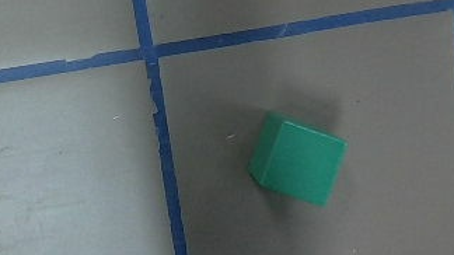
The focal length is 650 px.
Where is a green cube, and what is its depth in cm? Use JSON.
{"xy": [297, 160], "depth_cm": 44.6}
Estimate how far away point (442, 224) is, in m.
0.508
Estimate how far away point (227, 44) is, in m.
0.492
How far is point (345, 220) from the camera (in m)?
0.504
